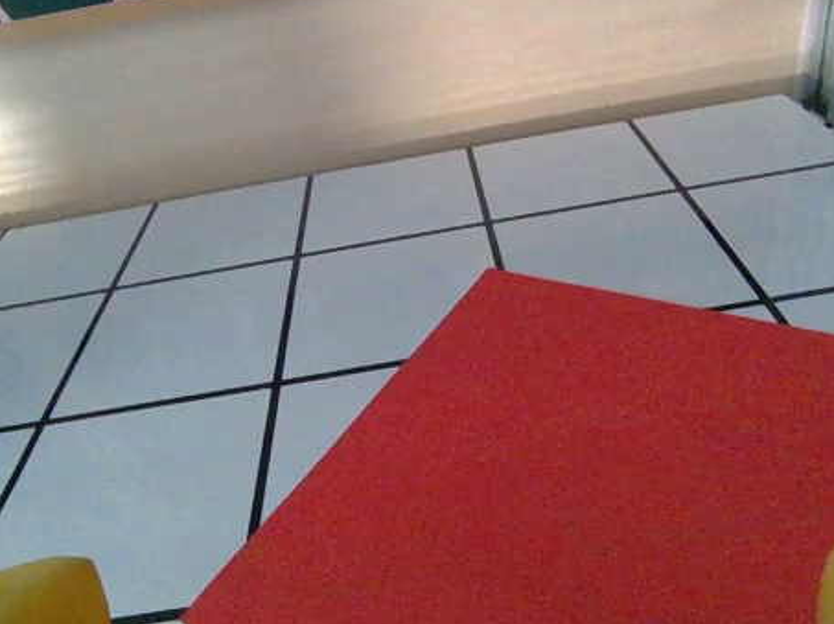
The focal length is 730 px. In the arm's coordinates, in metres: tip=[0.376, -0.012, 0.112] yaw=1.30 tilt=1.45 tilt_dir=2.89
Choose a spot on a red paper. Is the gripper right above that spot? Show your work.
Red paper: pixel (556, 549)
Going straight down, the gripper lands: below the picture
Gap right in the picture ≈ 0.018 m
Gap up in the picture ≈ 0.083 m
Picture right, in the arm's axes = (cos(yaw), sin(yaw)) = (cos(1.30), sin(1.30)) = (0.267, 0.964)
Picture up, in the arm's axes = (-sin(yaw), cos(yaw)) = (-0.964, 0.267)
Move = gap right × picture right + gap up × picture up = 0.018 × (0.267, 0.964) + 0.083 × (-0.964, 0.267) = (-0.075, 0.040) m
Goal = tip + move = (0.376, -0.012) + (-0.075, 0.040) = (0.301, 0.028) m
Length of the move = √((-0.075)² + 0.040²) = 0.085 m
Lined up (within 0.02 m)? 0.085 ≥ 0.02, so no
